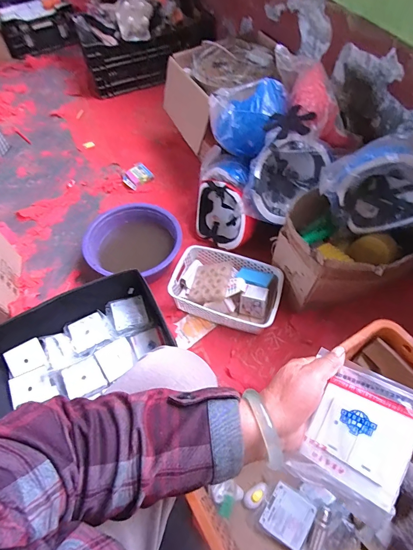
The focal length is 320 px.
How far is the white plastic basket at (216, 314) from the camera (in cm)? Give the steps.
Endpoints: (172, 274), (278, 306)
True span ≈ 32.2 cm
Span in pixels = √((278 − 172)² + (306 − 274)²) = 111 px
Distance from the camera = focal length × true span / span in pixels = 320 × 32.2 / 111 = 92.8 cm
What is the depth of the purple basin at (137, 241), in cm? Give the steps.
Endpoints: (81, 242), (181, 242)
True span ≈ 32.0 cm
Span in pixels = 181 − 81 = 100 px
Distance from the camera = focal length × true span / span in pixels = 320 × 32.0 / 100 = 102.4 cm
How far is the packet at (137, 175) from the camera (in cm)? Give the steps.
Endpoints: (125, 185), (148, 169)
True span ≈ 11.1 cm
Span in pixels = √((148 − 125)² + (185 − 169)²) = 28 px
Distance from the camera = focal length × true span / span in pixels = 320 × 11.1 / 28 = 126.9 cm
